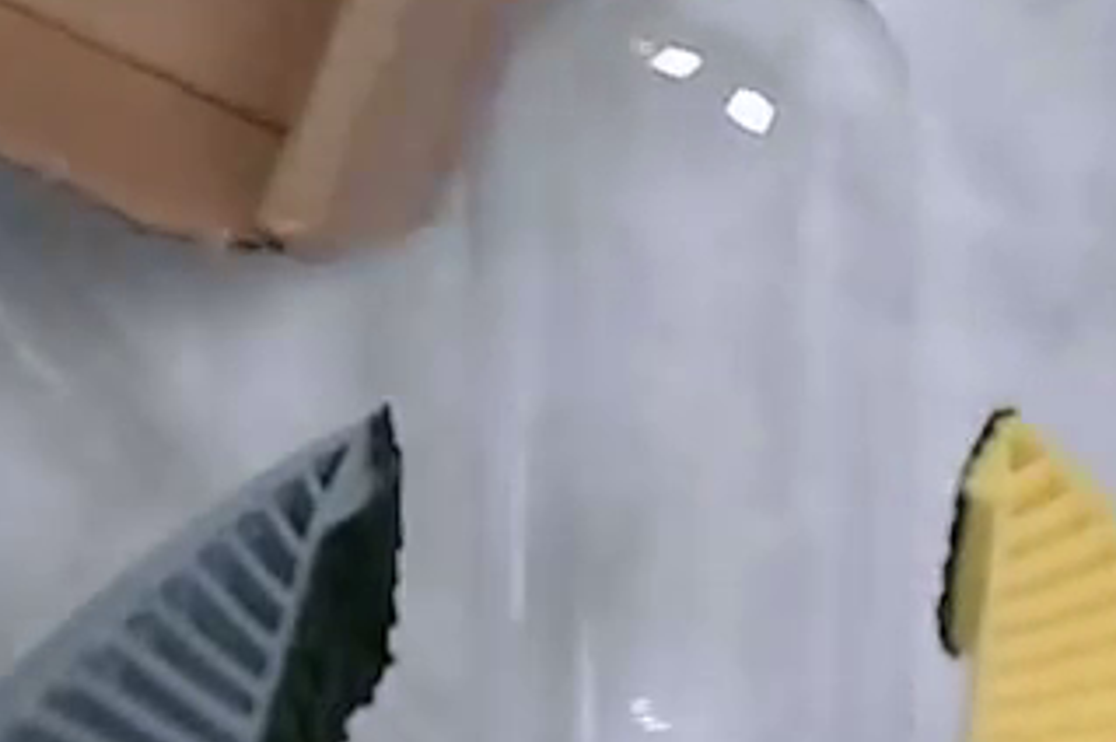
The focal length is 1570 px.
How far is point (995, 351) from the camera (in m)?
0.173
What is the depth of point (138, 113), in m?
0.172
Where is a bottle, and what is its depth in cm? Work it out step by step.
Position in the image: (694, 190)
Endpoints: (480, 386), (907, 392)
Apparent span = √((907 − 480)² + (392 − 386)²) = 427 px
Real span ≈ 4.8 cm
Distance from the camera = focal length × real span / apparent span = 1570 × 4.8 / 427 = 17.6 cm
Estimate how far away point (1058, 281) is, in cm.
17.2
